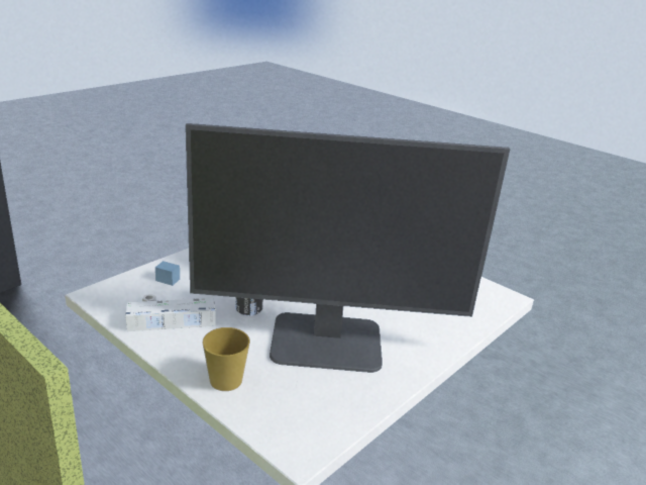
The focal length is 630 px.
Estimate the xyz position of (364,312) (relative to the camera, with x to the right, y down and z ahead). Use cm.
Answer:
(9.1, 15.4, 138.0)

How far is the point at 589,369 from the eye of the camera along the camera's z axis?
100.12 inches

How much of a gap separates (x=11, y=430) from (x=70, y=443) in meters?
0.124

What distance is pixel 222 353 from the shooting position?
1153 millimetres

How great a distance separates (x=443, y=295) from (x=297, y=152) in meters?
0.397

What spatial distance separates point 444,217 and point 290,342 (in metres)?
0.391

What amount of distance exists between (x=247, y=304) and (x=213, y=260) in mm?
168

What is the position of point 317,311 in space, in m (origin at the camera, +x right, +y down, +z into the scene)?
(-0.012, 0.137, 1.245)

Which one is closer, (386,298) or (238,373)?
(238,373)

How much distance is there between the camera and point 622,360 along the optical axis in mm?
2615

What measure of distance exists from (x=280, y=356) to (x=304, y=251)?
211 mm

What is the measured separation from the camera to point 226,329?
1.139 metres

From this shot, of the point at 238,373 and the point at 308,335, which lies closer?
the point at 238,373

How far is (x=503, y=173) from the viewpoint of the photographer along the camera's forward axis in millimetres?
1091

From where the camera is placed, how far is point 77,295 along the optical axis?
135.0cm

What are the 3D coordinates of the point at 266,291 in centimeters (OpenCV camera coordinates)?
(-10.9, 9.5, 121.5)

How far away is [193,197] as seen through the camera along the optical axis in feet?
3.699

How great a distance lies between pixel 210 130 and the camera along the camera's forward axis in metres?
1.069

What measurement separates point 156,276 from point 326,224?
0.487m

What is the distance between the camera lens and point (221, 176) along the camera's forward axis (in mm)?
1107
